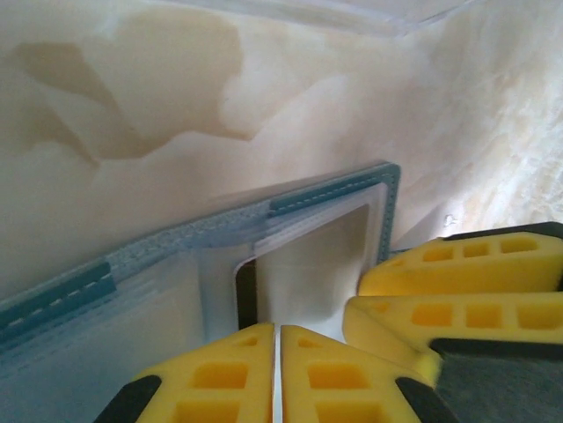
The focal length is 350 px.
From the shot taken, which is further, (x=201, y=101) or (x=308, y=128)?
(x=308, y=128)

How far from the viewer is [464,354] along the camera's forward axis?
0.239 feet

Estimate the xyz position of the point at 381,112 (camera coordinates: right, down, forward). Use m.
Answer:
(0.034, -0.033, 0.110)

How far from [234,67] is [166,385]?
2.51 inches

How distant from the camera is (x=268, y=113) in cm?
8.3

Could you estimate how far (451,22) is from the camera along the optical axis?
0.115 m

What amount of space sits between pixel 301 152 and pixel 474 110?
10.0 cm

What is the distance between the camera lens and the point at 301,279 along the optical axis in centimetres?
11.2

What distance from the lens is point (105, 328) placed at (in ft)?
0.244

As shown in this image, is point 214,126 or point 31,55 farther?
point 214,126

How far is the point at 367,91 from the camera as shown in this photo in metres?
0.102

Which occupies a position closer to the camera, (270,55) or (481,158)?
(270,55)

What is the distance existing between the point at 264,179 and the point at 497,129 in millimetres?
145

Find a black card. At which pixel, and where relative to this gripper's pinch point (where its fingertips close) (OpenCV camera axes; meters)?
[246, 295], offset (-0.009, -0.011, 0.005)

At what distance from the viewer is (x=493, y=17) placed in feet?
0.427

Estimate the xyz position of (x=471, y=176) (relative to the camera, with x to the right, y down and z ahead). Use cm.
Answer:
(9.9, -1.9, 17.4)

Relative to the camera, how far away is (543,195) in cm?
28.3

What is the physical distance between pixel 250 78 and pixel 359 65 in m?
0.037
